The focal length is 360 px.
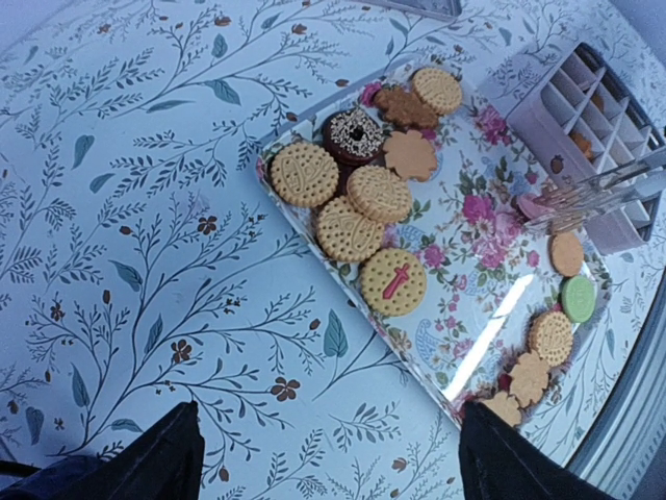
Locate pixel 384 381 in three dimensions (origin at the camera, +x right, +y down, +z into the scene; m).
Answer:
(0.039, 0.097, 0.238)

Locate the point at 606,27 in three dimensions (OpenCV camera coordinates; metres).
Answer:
(0.484, -0.381, 0.407)

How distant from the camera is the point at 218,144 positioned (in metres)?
0.255

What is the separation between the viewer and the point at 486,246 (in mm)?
267

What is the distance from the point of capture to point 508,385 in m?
0.237

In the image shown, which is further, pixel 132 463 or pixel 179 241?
pixel 179 241

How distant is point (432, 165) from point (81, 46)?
353 mm

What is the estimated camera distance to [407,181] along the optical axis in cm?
26.8

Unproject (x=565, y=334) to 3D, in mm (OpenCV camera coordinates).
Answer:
(203, 77, 253)

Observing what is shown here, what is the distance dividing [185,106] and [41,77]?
6.96 inches

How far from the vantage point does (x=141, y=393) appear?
0.210m

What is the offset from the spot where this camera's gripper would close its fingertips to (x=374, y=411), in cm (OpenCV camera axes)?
(3.1, 6.7, 13.9)

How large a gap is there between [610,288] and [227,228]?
35.0 centimetres

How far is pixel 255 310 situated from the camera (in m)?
0.235

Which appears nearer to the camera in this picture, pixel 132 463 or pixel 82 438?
pixel 132 463

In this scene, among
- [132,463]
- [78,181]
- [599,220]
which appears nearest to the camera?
[132,463]

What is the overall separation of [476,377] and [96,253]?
302 mm

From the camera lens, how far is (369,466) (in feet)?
0.732

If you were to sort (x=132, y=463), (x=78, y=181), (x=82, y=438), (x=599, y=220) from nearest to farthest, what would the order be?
1. (x=132, y=463)
2. (x=82, y=438)
3. (x=78, y=181)
4. (x=599, y=220)

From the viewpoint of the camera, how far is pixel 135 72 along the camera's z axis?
0.257 m

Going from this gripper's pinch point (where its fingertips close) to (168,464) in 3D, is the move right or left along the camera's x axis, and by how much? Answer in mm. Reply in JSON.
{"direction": "left", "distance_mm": 40}

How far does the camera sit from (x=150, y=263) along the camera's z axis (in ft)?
0.755

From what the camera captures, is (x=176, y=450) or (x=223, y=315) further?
(x=223, y=315)

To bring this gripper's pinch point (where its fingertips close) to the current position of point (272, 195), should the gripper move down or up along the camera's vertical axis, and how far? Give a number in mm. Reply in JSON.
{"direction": "up", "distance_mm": 85}

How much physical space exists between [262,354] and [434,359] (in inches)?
4.85

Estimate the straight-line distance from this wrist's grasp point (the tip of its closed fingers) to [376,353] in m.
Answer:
0.153

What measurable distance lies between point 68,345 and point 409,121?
31.6 cm
